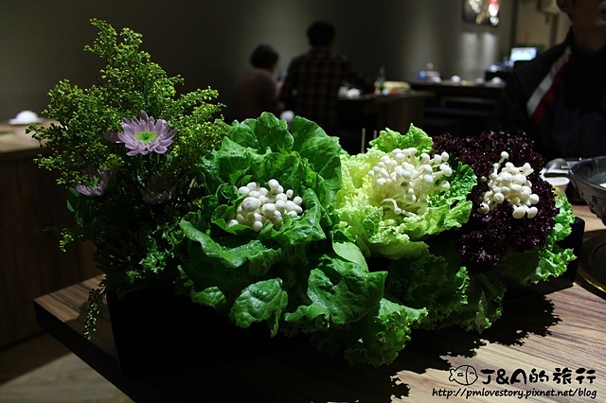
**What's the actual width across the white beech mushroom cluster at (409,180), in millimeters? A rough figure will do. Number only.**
90

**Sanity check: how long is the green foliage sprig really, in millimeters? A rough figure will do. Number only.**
361

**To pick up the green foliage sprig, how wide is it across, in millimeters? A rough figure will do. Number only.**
219

